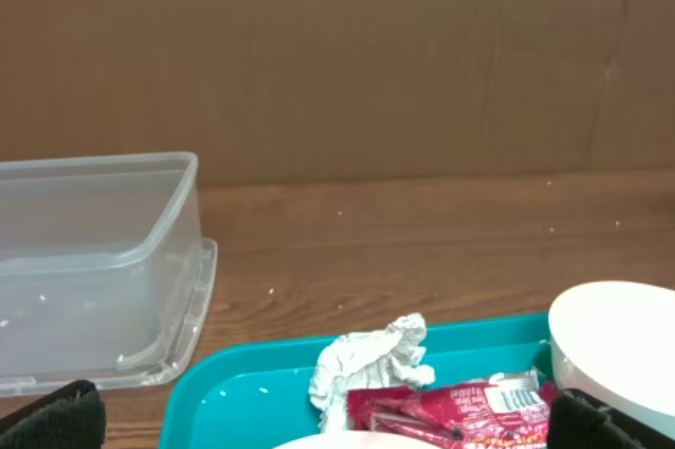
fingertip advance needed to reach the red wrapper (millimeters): 129
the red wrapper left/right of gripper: right
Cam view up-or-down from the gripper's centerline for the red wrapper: down
